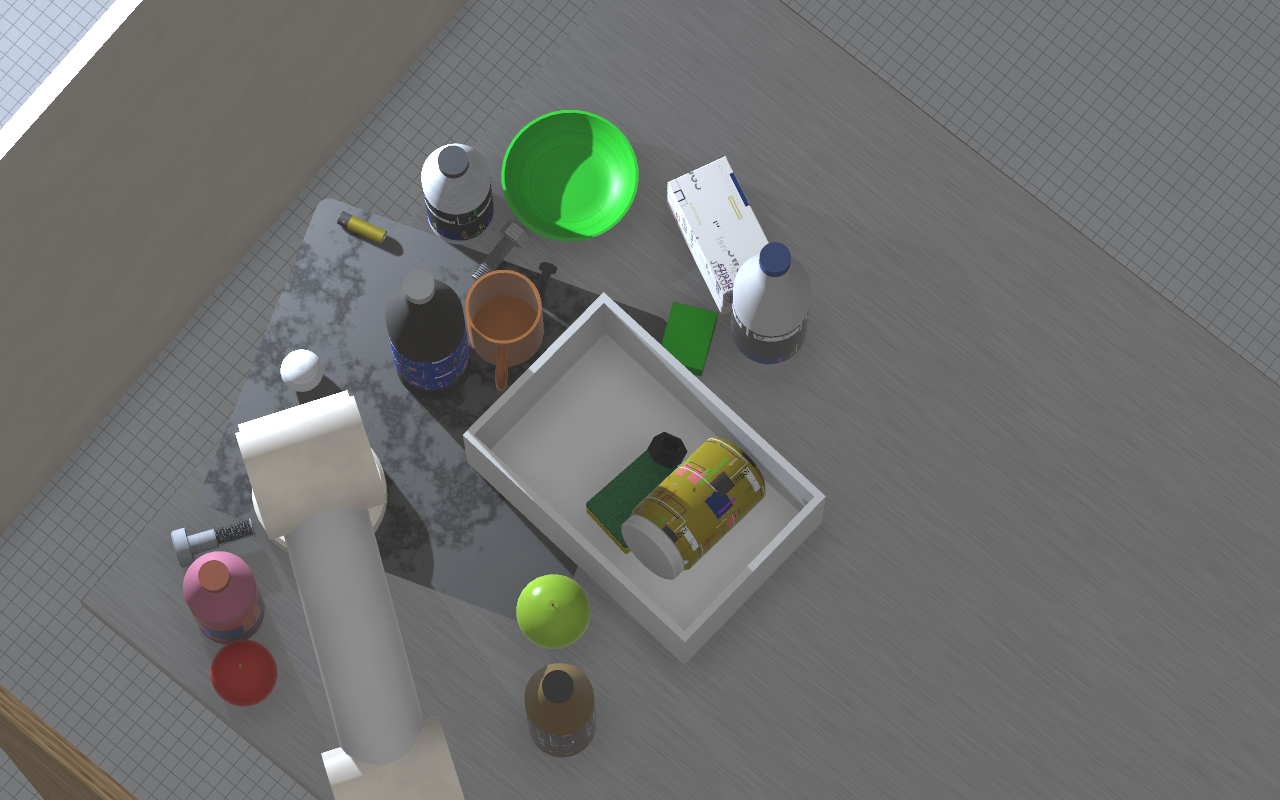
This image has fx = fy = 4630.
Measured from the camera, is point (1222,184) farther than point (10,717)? yes
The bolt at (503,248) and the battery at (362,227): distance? roughly 0.15 meters
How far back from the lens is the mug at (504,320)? roughly 4.68 meters
